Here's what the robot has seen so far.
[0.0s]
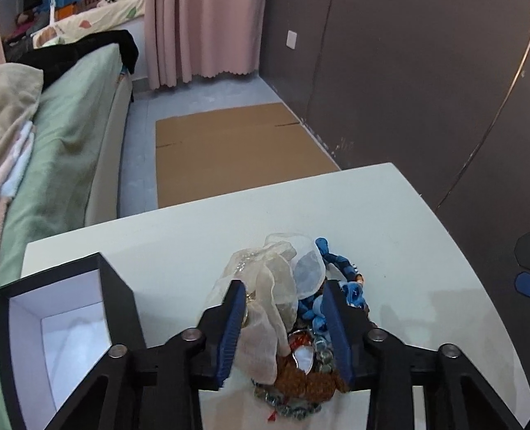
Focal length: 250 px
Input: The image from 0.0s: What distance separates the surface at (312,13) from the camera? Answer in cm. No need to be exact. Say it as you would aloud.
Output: Eighty-two centimetres.
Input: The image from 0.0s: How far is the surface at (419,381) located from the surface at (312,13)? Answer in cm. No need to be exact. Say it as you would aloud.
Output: One hundred twenty-one centimetres.
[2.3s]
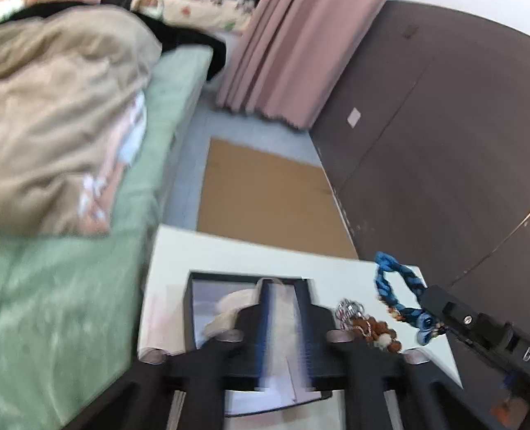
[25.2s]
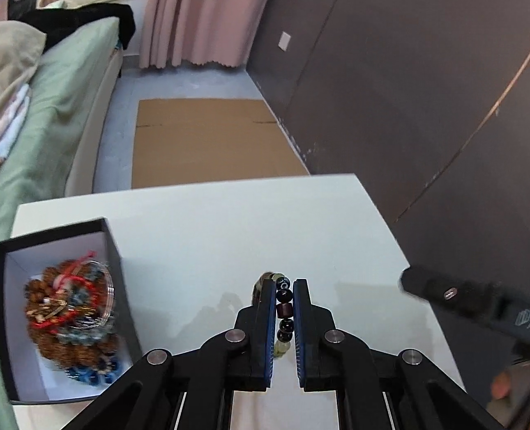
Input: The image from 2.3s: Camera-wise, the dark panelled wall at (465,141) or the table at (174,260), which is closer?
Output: The table.
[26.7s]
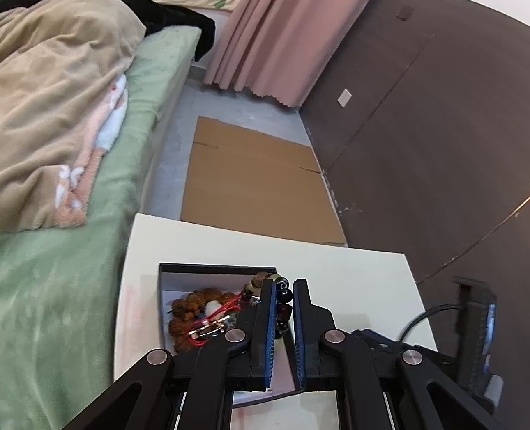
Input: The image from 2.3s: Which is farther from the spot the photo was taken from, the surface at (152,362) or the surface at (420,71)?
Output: The surface at (420,71).
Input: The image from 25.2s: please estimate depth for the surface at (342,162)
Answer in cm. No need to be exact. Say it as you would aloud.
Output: Eighty-five centimetres.
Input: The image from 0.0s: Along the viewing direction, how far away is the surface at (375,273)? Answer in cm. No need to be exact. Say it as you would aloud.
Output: Nineteen centimetres.
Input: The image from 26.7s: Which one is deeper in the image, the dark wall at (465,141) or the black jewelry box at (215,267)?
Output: The dark wall.
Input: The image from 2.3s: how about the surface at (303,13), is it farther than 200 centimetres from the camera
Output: No.
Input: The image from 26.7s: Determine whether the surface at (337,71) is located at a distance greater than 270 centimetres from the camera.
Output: No.
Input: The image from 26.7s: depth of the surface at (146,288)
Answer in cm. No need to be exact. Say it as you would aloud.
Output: Twenty-two centimetres.
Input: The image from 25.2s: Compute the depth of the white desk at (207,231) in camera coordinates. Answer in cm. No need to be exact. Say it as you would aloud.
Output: Twenty-three centimetres.
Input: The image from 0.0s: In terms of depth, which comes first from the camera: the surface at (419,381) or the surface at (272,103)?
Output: The surface at (419,381).
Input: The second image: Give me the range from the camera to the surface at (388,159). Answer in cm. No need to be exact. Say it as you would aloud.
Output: Ninety-eight centimetres.
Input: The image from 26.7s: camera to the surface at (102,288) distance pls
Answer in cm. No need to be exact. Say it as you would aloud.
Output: Twenty-one centimetres.
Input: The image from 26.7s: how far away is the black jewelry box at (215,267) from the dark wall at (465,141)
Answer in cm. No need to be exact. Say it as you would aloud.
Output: Eighty-two centimetres.
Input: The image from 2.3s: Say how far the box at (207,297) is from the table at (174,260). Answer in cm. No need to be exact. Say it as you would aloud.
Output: Six centimetres.
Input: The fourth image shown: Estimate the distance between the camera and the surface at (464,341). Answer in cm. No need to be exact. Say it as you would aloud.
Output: Twelve centimetres.
